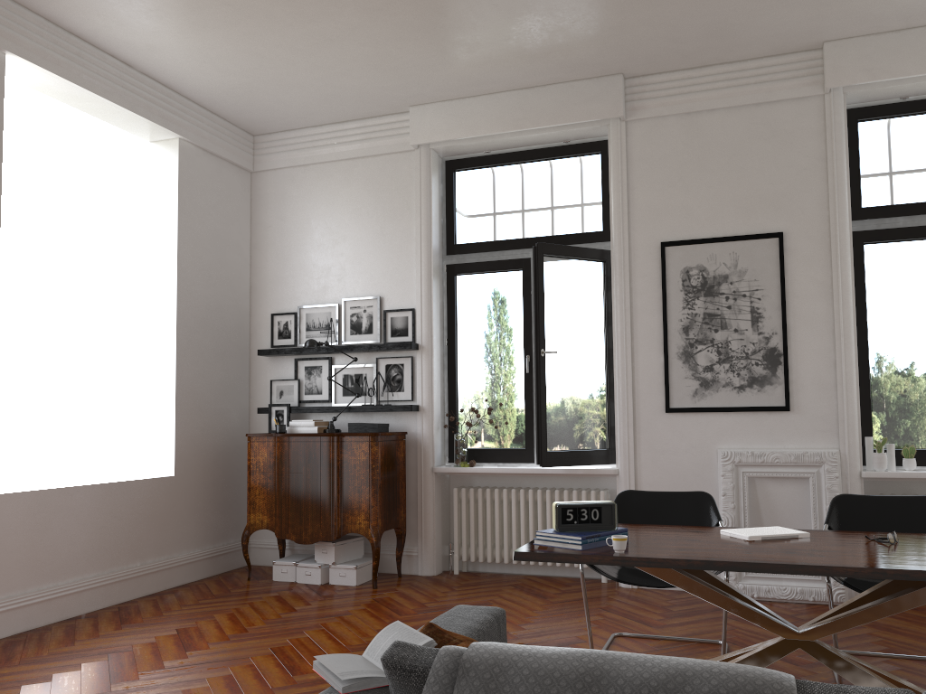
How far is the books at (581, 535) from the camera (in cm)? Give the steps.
Endpoints: (535, 536), (627, 534)
True span ≈ 40.8 cm
Span in the image = √((627 - 535)² + (536 - 534)²) = 92 px
Focal length ≈ 800 px
Distance from the camera = focal length × true span / span in the image = 800 × 40.8 / 92 = 354.8 cm
